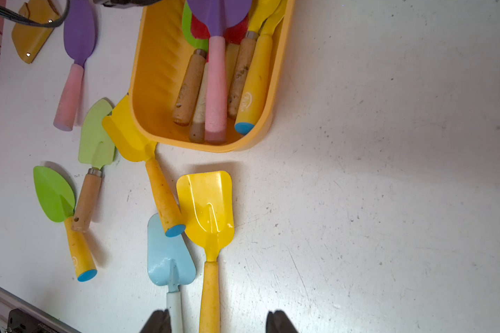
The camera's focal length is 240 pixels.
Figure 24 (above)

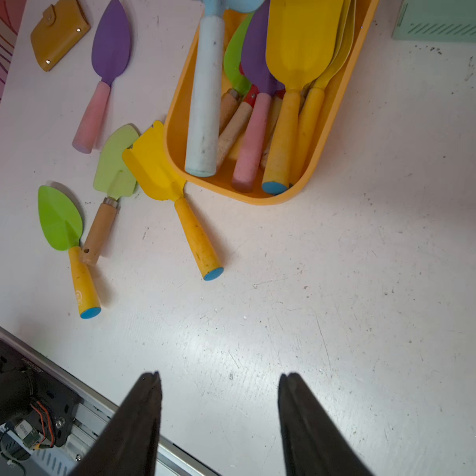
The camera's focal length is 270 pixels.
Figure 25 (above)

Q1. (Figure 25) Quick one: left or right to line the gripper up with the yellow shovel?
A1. Left

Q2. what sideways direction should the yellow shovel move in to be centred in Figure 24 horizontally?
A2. Right

